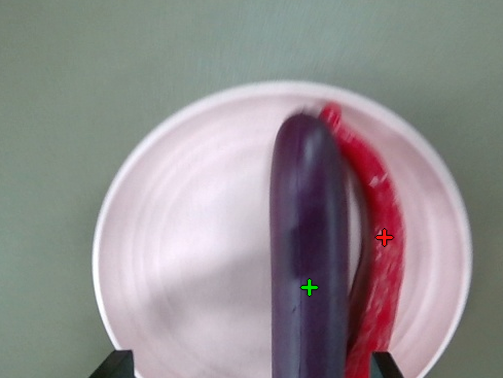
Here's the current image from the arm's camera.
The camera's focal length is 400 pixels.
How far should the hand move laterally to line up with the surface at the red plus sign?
right: 2.6 in

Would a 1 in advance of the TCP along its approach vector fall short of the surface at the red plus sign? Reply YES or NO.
YES

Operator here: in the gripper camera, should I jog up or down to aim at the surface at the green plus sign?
up

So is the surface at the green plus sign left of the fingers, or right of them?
right

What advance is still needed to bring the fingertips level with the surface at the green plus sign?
approximately 0.6 in

